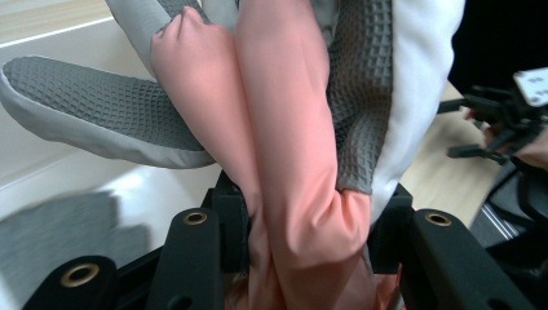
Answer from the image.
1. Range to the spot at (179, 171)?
31.2 cm.
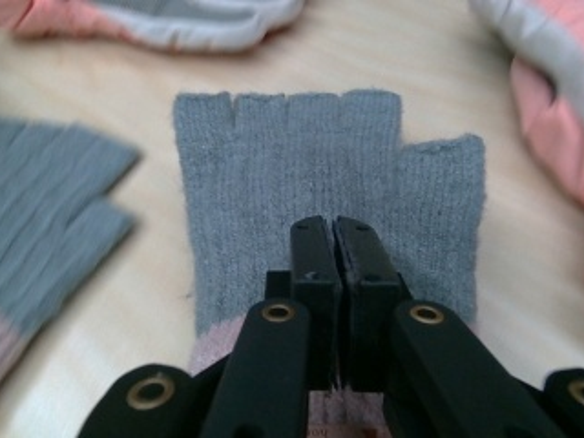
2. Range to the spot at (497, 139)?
20.2 cm.
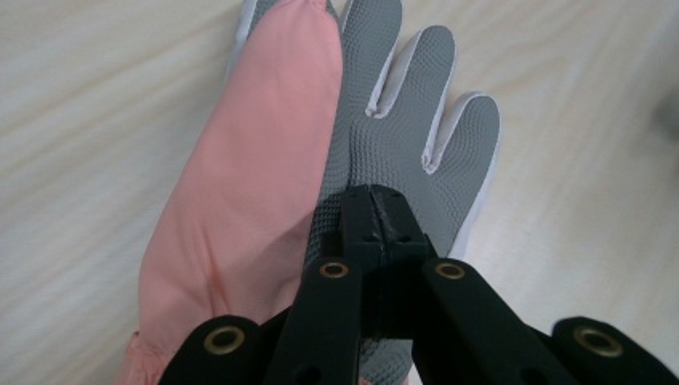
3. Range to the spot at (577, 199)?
17.3 cm.
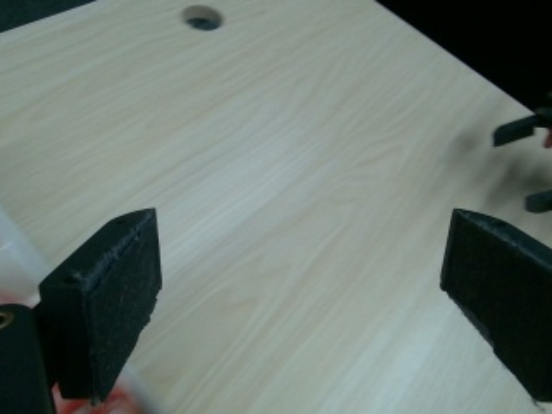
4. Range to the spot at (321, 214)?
34.7 cm.
